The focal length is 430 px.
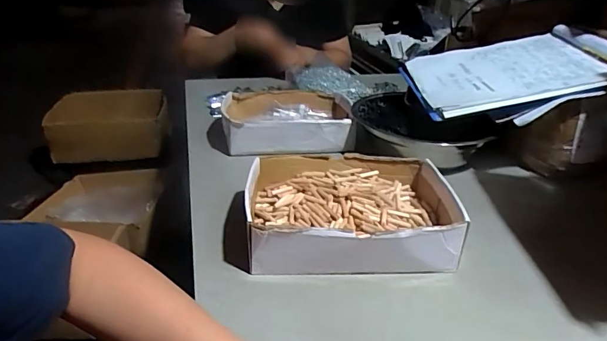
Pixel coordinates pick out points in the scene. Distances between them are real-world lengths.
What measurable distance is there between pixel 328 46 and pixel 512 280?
3.481ft

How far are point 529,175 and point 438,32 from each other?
3.345ft

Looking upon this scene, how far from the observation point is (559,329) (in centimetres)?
43.5

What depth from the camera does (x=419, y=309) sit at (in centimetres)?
44.3

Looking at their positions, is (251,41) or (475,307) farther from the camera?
(251,41)

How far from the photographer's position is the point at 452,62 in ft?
2.584

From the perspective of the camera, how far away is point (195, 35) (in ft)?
4.587

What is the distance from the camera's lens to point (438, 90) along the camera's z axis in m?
0.728

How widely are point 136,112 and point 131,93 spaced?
0.166 meters

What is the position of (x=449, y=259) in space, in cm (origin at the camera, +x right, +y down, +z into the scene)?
(16.4, 9.9, 48.9)

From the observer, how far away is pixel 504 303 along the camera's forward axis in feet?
1.516

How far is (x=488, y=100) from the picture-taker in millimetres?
651

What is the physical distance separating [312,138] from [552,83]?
0.380 metres

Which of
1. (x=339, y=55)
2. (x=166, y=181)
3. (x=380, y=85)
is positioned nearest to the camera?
(x=380, y=85)

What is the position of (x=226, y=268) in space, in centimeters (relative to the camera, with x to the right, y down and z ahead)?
(-8.7, 11.1, 49.5)

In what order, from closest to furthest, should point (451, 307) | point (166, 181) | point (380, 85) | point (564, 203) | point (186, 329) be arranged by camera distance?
point (186, 329), point (451, 307), point (564, 203), point (380, 85), point (166, 181)

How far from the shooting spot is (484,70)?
741 mm

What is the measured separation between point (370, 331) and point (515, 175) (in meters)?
0.454

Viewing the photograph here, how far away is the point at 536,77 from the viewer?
688mm

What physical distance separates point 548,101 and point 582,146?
11.4cm

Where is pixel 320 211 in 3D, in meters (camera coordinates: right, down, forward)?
(0.022, 0.051, 0.540)

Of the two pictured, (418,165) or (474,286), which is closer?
(474,286)

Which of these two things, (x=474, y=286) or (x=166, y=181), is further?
(x=166, y=181)
